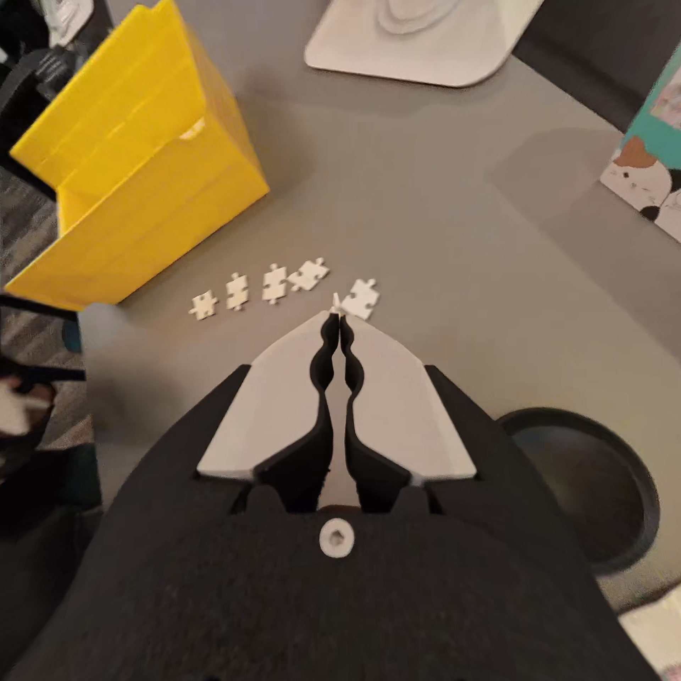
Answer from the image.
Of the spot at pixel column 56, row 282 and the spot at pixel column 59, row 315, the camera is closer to the spot at pixel column 56, row 282.
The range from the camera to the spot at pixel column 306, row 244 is 28.1 cm.
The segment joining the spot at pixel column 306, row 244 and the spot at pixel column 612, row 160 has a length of 22.7 cm.
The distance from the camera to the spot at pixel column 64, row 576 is 33.3 cm.
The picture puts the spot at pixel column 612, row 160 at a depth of 17.7 cm.
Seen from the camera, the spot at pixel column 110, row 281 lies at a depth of 33.9 cm.
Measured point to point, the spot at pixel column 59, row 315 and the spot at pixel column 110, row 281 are 143.6 cm apart.
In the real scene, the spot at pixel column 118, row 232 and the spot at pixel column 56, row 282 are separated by 10.0 cm, point to point.
